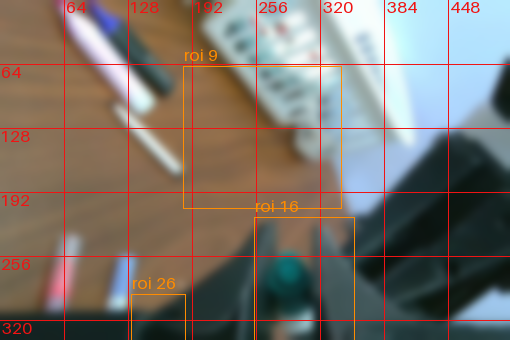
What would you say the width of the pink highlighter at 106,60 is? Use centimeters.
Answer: 2.2 cm
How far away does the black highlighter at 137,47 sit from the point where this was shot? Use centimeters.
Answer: 35.9 cm
